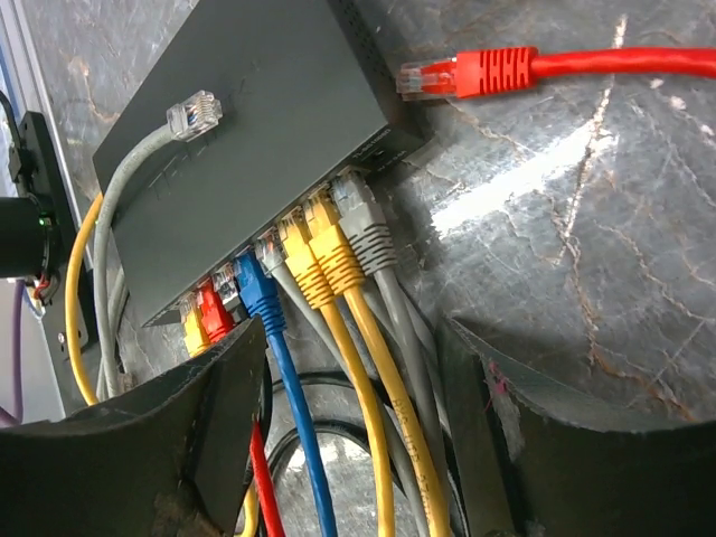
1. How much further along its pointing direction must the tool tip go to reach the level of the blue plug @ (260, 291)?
2.5 cm
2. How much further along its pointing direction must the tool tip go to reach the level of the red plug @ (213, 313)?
2.8 cm
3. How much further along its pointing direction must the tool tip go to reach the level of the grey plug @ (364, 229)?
2.3 cm
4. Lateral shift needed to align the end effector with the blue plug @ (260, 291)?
left by 3.6 cm
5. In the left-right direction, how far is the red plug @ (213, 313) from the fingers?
left by 6.0 cm
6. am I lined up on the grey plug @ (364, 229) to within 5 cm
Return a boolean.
true
